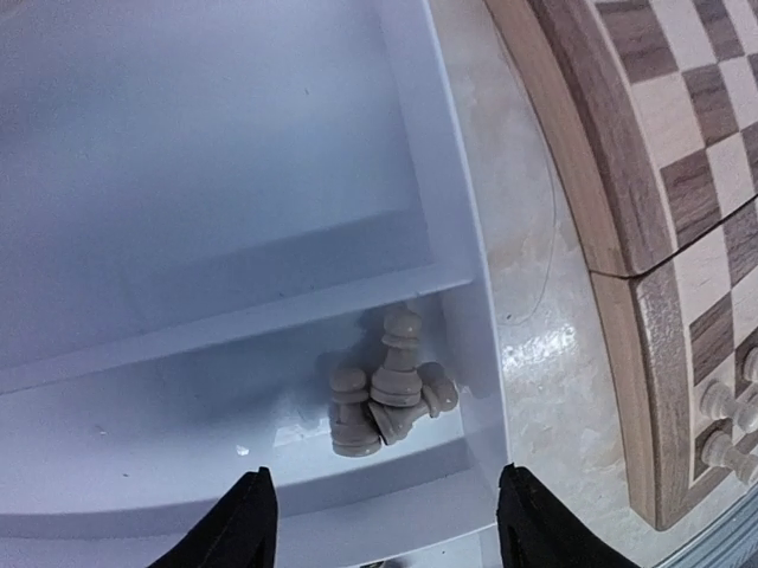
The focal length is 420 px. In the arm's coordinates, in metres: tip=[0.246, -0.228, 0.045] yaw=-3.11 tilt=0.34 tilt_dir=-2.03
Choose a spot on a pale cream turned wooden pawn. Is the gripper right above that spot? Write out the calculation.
Pale cream turned wooden pawn: at (396, 383)
Going straight down, the gripper lands at: (369, 437)
Offset right in the image ≈ 0.009 m
Offset up in the image ≈ 0.018 m
Image right, in the arm's axes = (cos(yaw), sin(yaw)) = (cos(-3.11), sin(-3.11)) = (-1.000, -0.032)
Image up, in the arm's axes = (-sin(yaw), cos(yaw)) = (0.032, -1.000)
Move = offset right * image right + offset up * image up = 0.009 * (-1.000, -0.032) + 0.018 * (0.032, -1.000) = (-0.008, -0.018) m
New position = tip + move = (0.246, -0.228) + (-0.008, -0.018) = (0.238, -0.246) m
Distance to move = sqrt((-0.008)^2 + (-0.018)^2) = 0.01970 m
Lined up (within 0.02 m)? 0.01970 < 0.02, so yes
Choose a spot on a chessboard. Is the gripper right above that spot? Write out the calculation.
Chessboard: at (643, 85)
Going straight down, the gripper lands at: (369, 437)
Offset right in the image ≈ 0.093 m
Offset up in the image ≈ 0.111 m
Image right, in the arm's axes = (cos(yaw), sin(yaw)) = (cos(-3.11), sin(-3.11)) = (-1.000, -0.032)
Image up, in the arm's axes = (-sin(yaw), cos(yaw)) = (0.032, -1.000)
Move = offset right * image right + offset up * image up = 0.093 * (-1.000, -0.032) + 0.111 * (0.032, -1.000) = (-0.089, -0.114) m
New position = tip + move = (0.246, -0.228) + (-0.089, -0.114) = (0.157, -0.342) m
Distance to move = sqrt((-0.089)^2 + (-0.114)^2) = 0.145 m
Lined up (within 0.02 m)? 0.145 >= 0.02, so no
